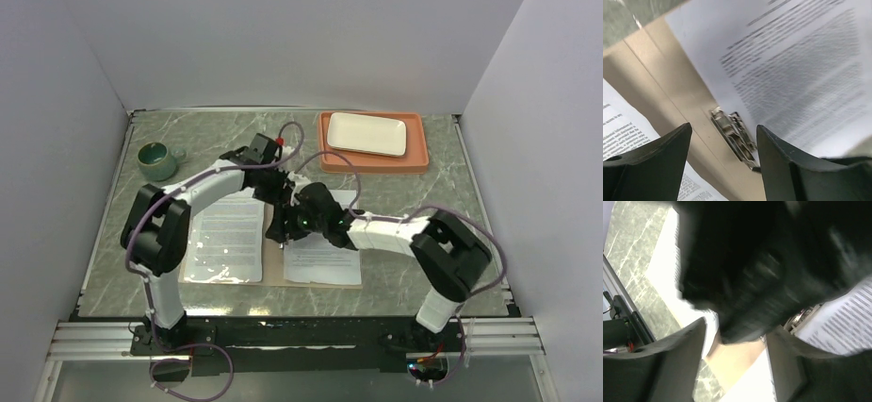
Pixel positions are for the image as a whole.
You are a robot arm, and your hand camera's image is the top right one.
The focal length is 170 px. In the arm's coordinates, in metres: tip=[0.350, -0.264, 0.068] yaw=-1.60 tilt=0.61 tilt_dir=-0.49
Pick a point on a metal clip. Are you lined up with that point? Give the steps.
Metal clip: pixel (734, 135)
Where the gripper would land if lowered vertically: (711, 108)
Gap right in the image ≈ 0.027 m
Gap up in the image ≈ -0.038 m
Image right, in the arm's axes = (cos(yaw), sin(yaw)) = (cos(-1.60), sin(-1.60)) = (-0.029, -1.000)
Image up, in the arm's axes = (-sin(yaw), cos(yaw)) = (1.000, -0.029)
Move = gap right · image right + gap up · image up = 0.027 · (-0.029, -1.000) + (-0.038) · (1.000, -0.029) = (-0.039, -0.026) m
New position = tip + move = (0.350, -0.264) + (-0.039, -0.026) = (0.311, -0.290) m
Distance to move = √((-0.039)² + (-0.026)²) = 0.047 m
Lined up (within 0.02 m)? 0.047 ≥ 0.02, so no
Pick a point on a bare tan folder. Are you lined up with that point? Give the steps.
Bare tan folder: pixel (672, 84)
Where the gripper would land if lowered vertically: (711, 108)
Gap right in the image ≈ -0.039 m
Gap up in the image ≈ 0.030 m
Image right, in the arm's axes = (cos(yaw), sin(yaw)) = (cos(-1.60), sin(-1.60)) = (-0.029, -1.000)
Image up, in the arm's axes = (-sin(yaw), cos(yaw)) = (1.000, -0.029)
Move = gap right · image right + gap up · image up = -0.039 · (-0.029, -1.000) + 0.030 · (1.000, -0.029) = (0.031, 0.038) m
New position = tip + move = (0.350, -0.264) + (0.031, 0.038) = (0.381, -0.226) m
Distance to move = √(0.031² + 0.038²) = 0.049 m
Lined up (within 0.02 m)? 0.049 ≥ 0.02, so no
